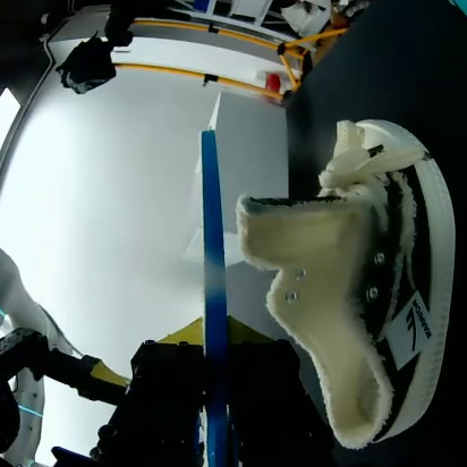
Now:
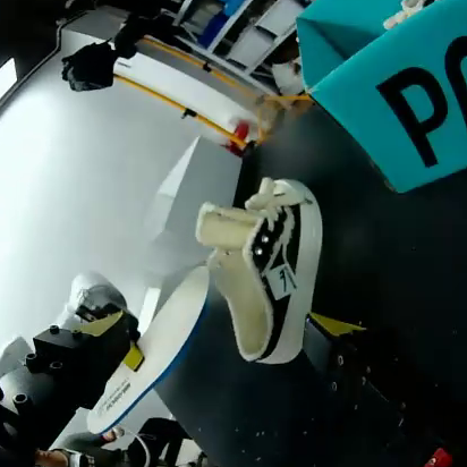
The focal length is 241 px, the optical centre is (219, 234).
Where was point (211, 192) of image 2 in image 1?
[256, 154]
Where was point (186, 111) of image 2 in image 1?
[206, 77]
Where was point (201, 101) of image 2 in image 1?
[218, 64]
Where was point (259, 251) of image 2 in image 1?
[372, 291]
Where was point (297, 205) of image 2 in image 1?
[411, 167]
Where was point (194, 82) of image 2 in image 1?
[204, 47]
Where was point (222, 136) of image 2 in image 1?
[254, 92]
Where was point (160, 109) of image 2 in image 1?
[176, 82]
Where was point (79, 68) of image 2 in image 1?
[76, 71]
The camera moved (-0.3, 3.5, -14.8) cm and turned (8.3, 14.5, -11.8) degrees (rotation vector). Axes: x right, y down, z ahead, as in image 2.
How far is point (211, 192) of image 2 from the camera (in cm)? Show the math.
Same point in image 1: (256, 154)
Lens distortion: small
With the camera's turn undone = (256, 154) rotated by (-8.3, -14.5, 11.8) degrees = (206, 195)
Parallax in x = 206 - 211 = -5 px, too small to triangulate
Estimated depth ≈ 56.0 cm
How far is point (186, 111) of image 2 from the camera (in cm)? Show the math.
Same point in image 1: (206, 77)
Lens distortion: too large to triangulate
Estimated depth ≈ 142.4 cm
